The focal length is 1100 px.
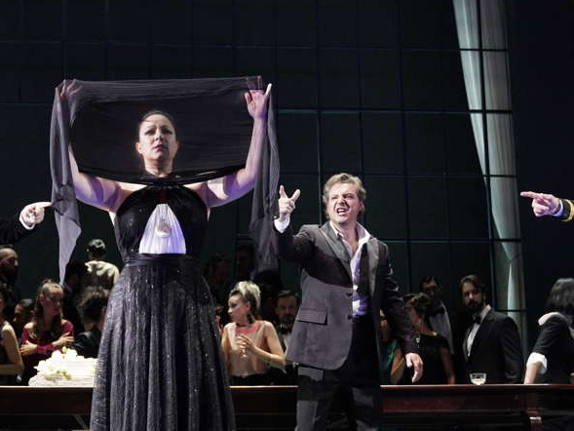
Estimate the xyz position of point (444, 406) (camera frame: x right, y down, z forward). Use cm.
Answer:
(84, 101, 585)

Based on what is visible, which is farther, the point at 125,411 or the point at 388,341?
the point at 388,341

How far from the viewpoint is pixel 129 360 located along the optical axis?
3929mm

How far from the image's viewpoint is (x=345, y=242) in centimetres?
548

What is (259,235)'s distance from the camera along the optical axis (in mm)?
4784

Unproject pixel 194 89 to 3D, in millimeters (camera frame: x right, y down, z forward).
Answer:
(-388, -528, 4629)

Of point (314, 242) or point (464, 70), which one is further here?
point (464, 70)

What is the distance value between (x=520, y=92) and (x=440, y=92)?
5.96 ft

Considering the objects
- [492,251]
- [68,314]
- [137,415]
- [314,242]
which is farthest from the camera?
[492,251]

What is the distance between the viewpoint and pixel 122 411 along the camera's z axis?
3.90 meters

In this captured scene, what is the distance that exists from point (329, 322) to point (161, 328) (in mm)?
1524

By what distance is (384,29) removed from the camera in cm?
1189

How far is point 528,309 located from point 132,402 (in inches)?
252

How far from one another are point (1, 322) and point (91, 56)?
5080mm

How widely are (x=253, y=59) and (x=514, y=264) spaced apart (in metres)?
3.55

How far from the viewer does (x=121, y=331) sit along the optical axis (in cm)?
396

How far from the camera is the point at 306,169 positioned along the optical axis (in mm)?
11559

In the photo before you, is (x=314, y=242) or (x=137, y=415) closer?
(x=137, y=415)

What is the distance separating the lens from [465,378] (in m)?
8.26

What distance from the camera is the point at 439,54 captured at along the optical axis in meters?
12.0

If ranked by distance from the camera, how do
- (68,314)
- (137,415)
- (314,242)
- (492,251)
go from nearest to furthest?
(137,415), (314,242), (68,314), (492,251)

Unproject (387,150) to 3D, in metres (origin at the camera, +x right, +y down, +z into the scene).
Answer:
(1.06, -0.68, 11.76)

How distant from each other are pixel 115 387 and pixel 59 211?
80 centimetres
